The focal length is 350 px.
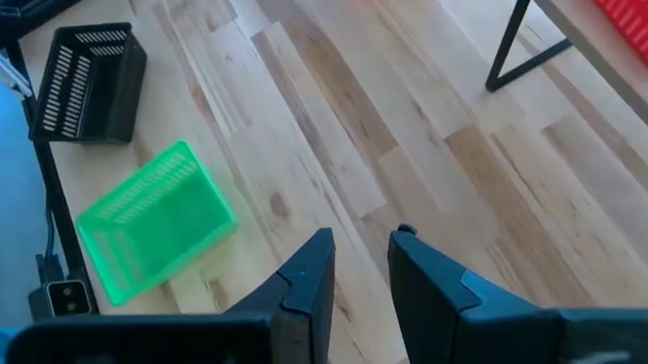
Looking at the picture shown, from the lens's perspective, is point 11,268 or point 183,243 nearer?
point 183,243

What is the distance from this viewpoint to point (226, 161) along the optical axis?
0.420 metres

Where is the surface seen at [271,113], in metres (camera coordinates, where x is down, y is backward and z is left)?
(-0.084, -0.424, 0.063)

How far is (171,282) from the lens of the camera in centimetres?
39.8

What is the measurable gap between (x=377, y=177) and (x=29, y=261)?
0.444 meters

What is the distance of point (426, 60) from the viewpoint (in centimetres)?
40.3

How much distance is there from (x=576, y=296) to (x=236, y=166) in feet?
1.247

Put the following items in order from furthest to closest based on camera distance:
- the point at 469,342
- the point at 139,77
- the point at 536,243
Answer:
the point at 139,77, the point at 536,243, the point at 469,342

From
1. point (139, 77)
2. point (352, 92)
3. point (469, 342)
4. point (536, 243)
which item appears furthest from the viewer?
point (139, 77)

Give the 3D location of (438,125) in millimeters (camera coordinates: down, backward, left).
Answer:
(-63, -384, -128)

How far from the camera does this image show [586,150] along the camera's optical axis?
349 mm

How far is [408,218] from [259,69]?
262 millimetres

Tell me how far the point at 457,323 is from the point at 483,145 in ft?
1.145

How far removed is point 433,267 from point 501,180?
1.067 feet

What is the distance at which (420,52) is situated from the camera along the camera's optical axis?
0.406 metres

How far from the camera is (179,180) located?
0.409 meters

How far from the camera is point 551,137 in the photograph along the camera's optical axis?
0.359 metres

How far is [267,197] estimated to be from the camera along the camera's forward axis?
0.400 m

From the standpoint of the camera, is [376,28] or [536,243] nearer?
[536,243]

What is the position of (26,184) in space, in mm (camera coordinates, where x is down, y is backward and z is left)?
(4, -463, 398)

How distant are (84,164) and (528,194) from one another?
1.765 feet

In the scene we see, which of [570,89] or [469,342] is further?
[570,89]

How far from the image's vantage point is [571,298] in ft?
1.060
